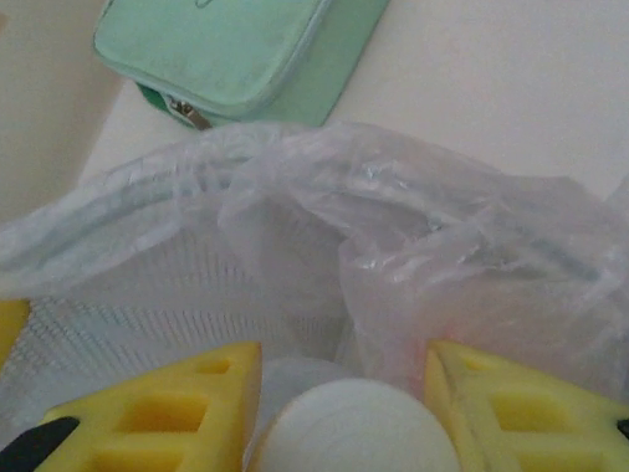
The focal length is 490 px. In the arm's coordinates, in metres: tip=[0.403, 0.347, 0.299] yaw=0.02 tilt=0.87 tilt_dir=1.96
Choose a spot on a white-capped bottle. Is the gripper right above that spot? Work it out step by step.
White-capped bottle: at (361, 446)
Going straight down, the gripper lands at: (502, 359)
Offset right in the image ≈ 0.012 m (measured in the arm's xy plane; from this camera angle, the point appears left of the landing spot)
Offset up in the image ≈ -0.010 m
Image right, in the arm's axes = (cos(yaw), sin(yaw)) = (cos(0.02), sin(0.02)) = (1.000, 0.020)
Image up, in the arm's axes = (-sin(yaw), cos(yaw)) = (-0.020, 1.000)
Move = offset right · image right + offset up · image up = 0.012 · (1.000, 0.020) + (-0.010) · (-0.020, 1.000) = (0.012, -0.010) m
New position = tip + move = (0.403, 0.347) + (0.012, -0.010) = (0.415, 0.337) m
Distance to move = √(0.012² + (-0.010)²) = 0.016 m
Lined up (within 0.02 m)? 0.016 < 0.02, so yes
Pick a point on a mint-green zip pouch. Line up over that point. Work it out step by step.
Mint-green zip pouch: at (255, 5)
Going straight down, the gripper lands at: (502, 359)
Offset right in the image ≈ -0.164 m
Offset up in the image ≈ 0.280 m
Image right, in the arm's axes = (cos(yaw), sin(yaw)) = (cos(0.02), sin(0.02)) = (1.000, 0.020)
Image up, in the arm's axes = (-sin(yaw), cos(yaw)) = (-0.020, 1.000)
Move = offset right · image right + offset up · image up = -0.164 · (1.000, 0.020) + 0.280 · (-0.020, 1.000) = (-0.170, 0.277) m
New position = tip + move = (0.403, 0.347) + (-0.170, 0.277) = (0.233, 0.624) m
Distance to move = √((-0.170)² + 0.277²) = 0.325 m
Lined up already (within 0.02 m)? 0.325 ≥ 0.02, so no
